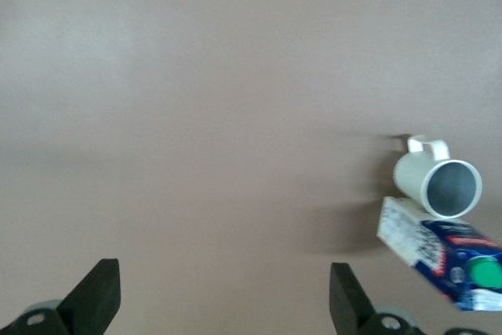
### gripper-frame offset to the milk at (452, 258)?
Right 25.5cm; down 9.4cm; forward 25.3cm.

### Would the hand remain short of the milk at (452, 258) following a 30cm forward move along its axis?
No.

